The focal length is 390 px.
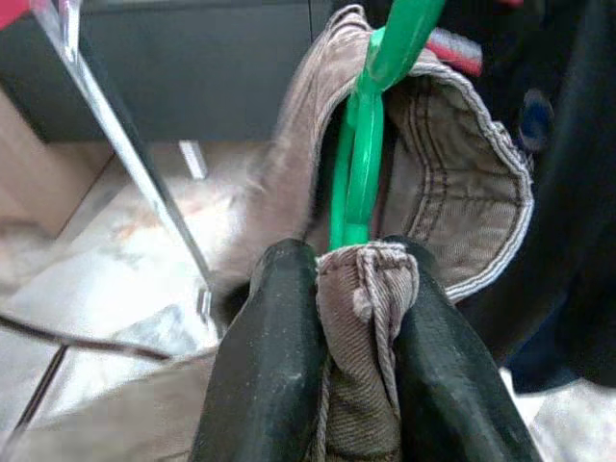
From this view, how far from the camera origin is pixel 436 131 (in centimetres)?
10.0

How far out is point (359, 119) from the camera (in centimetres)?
9.0

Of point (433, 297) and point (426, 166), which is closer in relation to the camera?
point (433, 297)

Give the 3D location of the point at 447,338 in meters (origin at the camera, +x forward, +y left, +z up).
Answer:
(0.059, -0.020, -0.016)

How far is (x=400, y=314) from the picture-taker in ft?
0.20

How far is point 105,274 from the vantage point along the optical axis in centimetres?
96.4

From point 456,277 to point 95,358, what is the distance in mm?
920

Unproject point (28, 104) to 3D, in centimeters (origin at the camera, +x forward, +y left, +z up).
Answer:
(89.3, 65.4, 29.2)

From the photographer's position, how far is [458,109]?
0.294 feet

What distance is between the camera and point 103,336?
86.1 centimetres

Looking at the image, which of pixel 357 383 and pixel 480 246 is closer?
pixel 357 383

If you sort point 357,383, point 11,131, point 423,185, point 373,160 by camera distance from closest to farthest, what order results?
point 357,383 < point 373,160 < point 423,185 < point 11,131

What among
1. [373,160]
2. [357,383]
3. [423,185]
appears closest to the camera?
[357,383]

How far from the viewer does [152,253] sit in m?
0.99

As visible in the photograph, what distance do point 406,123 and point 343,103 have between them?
1.8 centimetres

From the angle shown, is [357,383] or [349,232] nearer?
[357,383]

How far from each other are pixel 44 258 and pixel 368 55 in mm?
1176

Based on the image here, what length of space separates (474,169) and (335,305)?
2.41 inches

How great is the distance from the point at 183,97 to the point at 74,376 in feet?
2.09

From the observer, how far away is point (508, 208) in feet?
0.32

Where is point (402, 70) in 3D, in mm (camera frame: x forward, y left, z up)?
(75, -18, 31)

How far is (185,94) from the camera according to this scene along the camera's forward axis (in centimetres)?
85.0

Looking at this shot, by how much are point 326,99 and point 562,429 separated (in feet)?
2.70
